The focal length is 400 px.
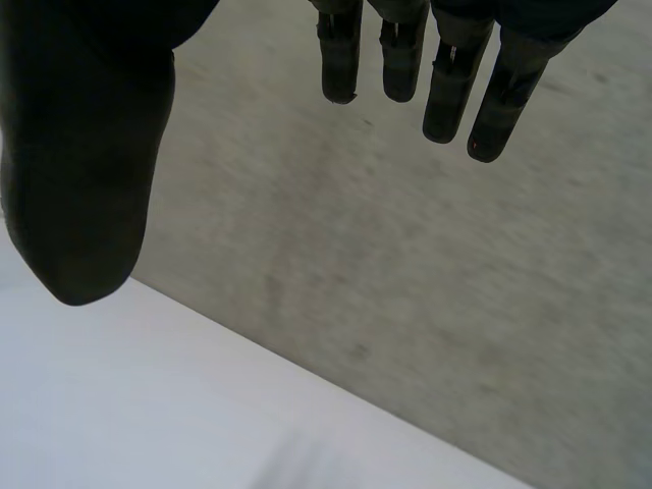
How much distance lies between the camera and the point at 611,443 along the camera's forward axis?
1.904ft

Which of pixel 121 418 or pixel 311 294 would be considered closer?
pixel 121 418

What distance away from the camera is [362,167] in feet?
2.165

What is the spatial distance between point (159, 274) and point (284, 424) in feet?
1.295

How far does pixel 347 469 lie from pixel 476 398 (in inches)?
9.88

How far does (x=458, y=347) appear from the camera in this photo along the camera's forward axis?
630mm

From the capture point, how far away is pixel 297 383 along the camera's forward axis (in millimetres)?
635

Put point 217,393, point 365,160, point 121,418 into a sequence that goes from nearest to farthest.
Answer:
1. point 121,418
2. point 217,393
3. point 365,160

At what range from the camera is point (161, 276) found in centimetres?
76.2

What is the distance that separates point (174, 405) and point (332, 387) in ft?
0.904

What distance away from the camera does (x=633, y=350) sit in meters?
0.569

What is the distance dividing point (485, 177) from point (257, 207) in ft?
1.242

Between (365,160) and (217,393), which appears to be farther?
(365,160)

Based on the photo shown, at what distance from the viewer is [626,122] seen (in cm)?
56.3

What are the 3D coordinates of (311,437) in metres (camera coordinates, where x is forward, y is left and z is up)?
(0.520, 0.015, -0.256)

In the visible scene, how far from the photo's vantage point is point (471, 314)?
624 millimetres

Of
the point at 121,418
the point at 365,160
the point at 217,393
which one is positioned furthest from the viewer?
the point at 365,160

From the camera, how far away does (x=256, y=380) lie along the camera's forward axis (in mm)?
599

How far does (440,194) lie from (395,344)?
0.253 meters

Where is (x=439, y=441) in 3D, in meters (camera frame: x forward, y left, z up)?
(0.632, -0.186, -0.318)

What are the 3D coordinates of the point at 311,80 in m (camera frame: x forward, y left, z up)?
(0.677, 0.019, 0.271)

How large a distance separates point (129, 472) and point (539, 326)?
0.562 metres
